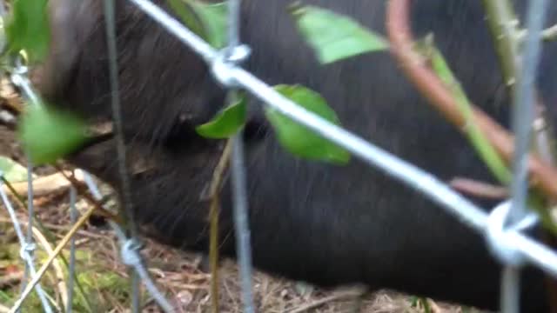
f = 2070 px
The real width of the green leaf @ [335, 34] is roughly 1.4 centimetres.
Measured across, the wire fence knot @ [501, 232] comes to 1.2 centimetres.
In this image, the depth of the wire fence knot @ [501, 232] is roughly 50.0 centimetres.
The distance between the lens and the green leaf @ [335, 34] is 56.9 centimetres.
